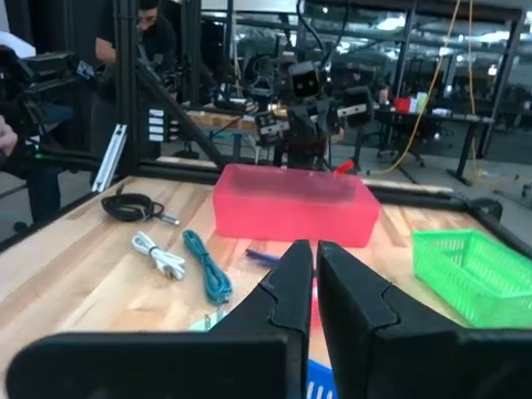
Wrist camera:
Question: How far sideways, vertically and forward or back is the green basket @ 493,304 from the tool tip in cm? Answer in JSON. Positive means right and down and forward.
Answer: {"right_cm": 21.2, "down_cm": 18.8, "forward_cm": 22.3}

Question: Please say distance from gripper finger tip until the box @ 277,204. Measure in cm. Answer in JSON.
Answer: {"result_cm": 42.0}

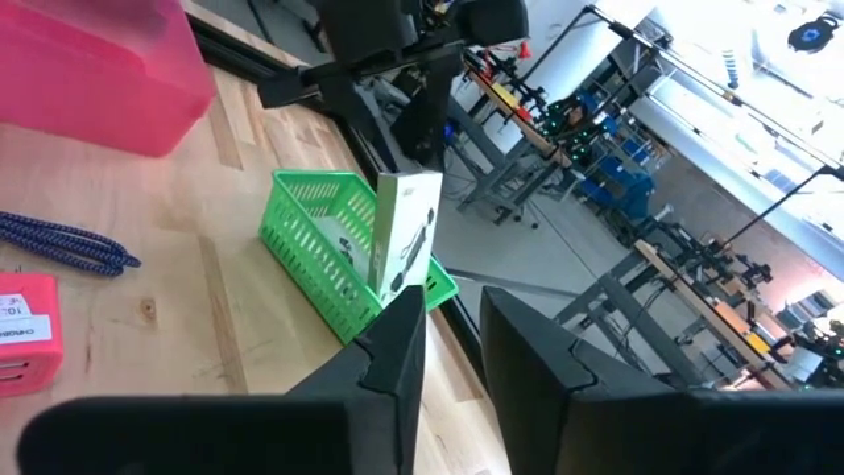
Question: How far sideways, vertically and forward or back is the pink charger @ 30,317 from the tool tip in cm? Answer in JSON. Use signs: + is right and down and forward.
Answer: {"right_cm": -16.7, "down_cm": 3.6, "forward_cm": 5.2}

